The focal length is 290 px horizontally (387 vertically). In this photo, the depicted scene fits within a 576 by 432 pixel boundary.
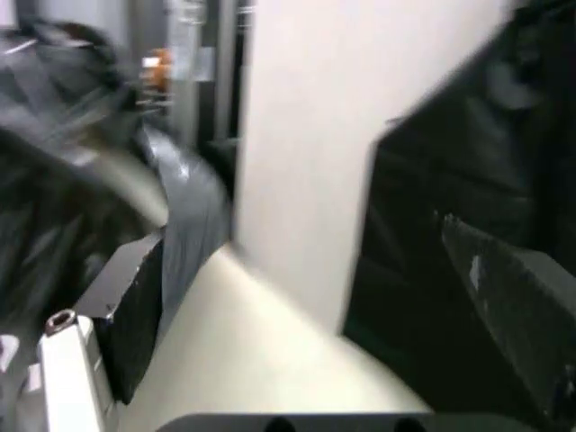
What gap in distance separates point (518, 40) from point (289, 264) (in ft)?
1.53

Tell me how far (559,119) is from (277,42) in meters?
0.50

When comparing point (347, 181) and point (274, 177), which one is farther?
point (274, 177)

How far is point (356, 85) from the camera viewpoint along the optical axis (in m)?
0.45

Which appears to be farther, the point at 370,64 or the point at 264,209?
the point at 264,209

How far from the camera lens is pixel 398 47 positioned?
388 mm

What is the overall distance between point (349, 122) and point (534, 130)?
0.25 m

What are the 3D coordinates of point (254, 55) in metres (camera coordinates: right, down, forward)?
(-0.069, -0.292, 0.698)

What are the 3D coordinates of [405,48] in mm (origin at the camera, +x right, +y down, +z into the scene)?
(160, -167, 380)

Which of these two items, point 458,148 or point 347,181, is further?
point 347,181

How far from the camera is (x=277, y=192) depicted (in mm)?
652

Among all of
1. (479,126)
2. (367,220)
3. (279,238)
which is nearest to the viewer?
(479,126)

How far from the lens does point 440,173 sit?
31.5cm

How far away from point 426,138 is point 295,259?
0.34 m

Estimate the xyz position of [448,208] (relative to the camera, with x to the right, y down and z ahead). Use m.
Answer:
(0.176, -0.008, 0.309)

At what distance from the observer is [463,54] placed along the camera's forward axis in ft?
1.06

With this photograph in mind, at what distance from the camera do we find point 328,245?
52.4 centimetres

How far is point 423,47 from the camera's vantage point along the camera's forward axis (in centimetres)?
36.0

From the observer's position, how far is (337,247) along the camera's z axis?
19.97 inches

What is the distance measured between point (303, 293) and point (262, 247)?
16.9cm

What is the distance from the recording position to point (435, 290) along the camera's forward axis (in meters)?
0.33

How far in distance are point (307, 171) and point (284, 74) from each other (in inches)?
6.55

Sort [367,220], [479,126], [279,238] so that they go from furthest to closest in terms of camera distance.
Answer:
[279,238] → [367,220] → [479,126]
